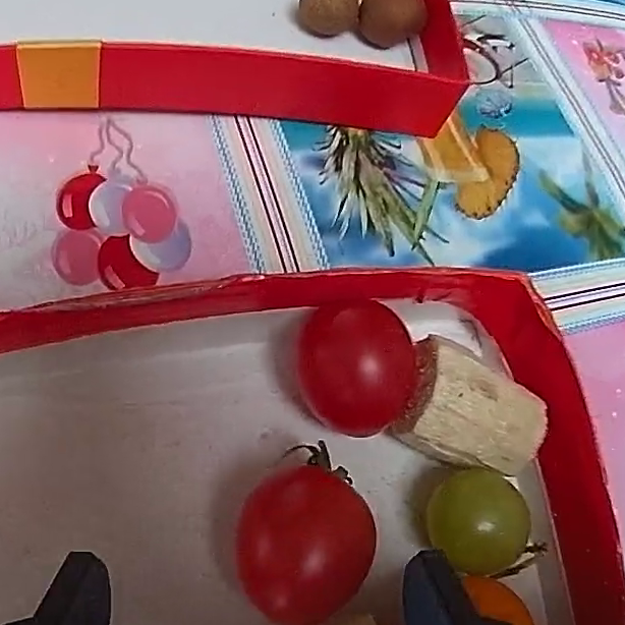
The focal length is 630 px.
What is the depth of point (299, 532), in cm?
12.8
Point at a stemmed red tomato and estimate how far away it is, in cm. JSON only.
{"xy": [306, 544], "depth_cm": 12.7}
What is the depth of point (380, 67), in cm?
16.8
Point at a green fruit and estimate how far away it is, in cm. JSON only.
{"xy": [478, 518], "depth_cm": 14.0}
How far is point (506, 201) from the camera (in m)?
0.197
